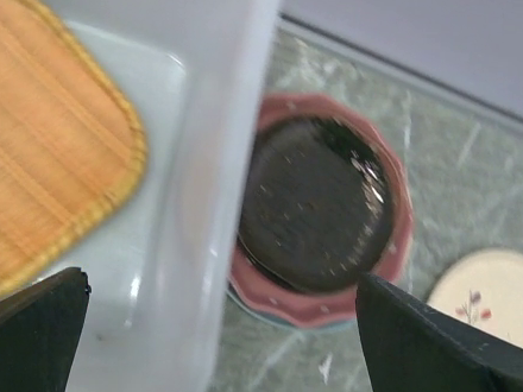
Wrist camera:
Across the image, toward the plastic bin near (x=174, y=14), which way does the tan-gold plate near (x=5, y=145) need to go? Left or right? Right.
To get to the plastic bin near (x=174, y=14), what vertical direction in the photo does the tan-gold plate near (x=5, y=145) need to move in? Up.
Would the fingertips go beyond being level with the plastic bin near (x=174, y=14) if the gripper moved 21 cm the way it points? No.
